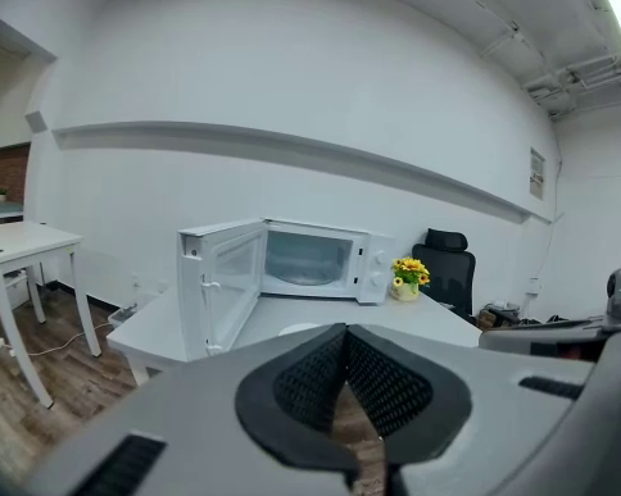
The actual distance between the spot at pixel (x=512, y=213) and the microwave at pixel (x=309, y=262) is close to 235 cm.
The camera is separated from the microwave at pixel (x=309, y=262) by 91 cm.
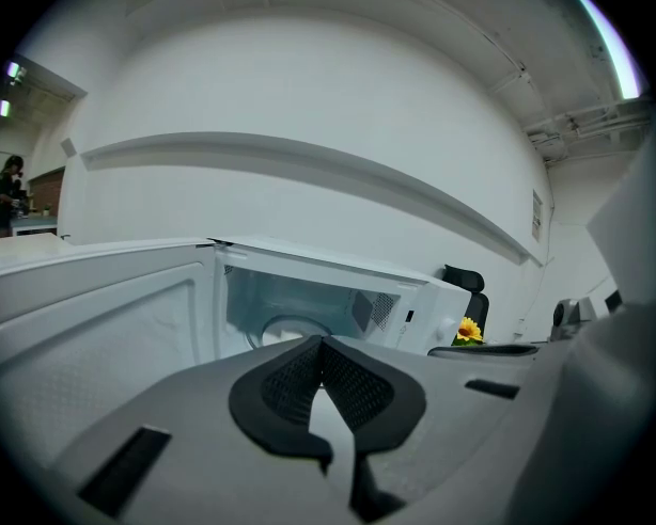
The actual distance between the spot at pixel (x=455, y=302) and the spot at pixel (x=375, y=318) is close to 16 cm.
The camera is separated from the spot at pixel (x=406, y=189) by 95 cm.
